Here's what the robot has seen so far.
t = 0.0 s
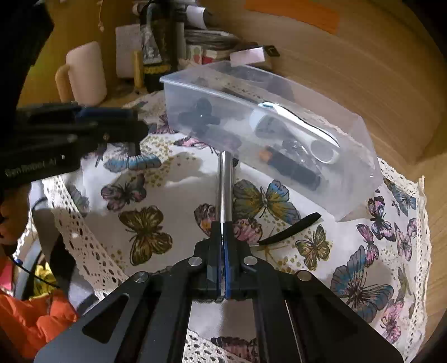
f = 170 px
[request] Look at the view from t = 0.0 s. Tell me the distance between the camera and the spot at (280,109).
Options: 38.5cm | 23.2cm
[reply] 23.2cm
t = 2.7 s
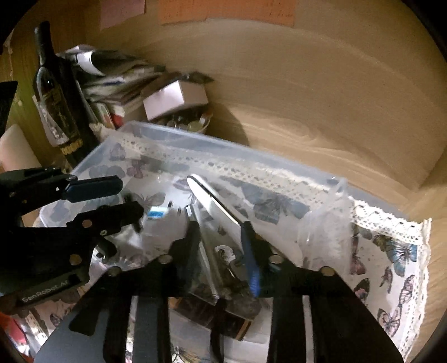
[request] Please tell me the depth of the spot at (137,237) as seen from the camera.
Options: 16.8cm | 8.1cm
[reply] 16.8cm
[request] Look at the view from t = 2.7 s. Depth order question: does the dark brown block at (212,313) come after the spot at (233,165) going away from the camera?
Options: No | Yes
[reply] No
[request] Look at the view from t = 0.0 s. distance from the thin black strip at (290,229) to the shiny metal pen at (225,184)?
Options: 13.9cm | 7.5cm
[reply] 7.5cm
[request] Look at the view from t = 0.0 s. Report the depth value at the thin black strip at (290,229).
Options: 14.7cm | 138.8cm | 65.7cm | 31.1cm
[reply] 14.7cm
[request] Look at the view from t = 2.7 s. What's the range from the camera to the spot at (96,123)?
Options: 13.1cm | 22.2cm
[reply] 22.2cm
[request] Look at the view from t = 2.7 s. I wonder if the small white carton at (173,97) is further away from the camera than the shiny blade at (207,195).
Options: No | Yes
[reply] Yes
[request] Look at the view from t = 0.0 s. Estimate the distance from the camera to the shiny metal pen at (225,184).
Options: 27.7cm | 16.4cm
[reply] 16.4cm
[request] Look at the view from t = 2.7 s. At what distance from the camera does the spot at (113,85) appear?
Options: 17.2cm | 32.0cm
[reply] 17.2cm
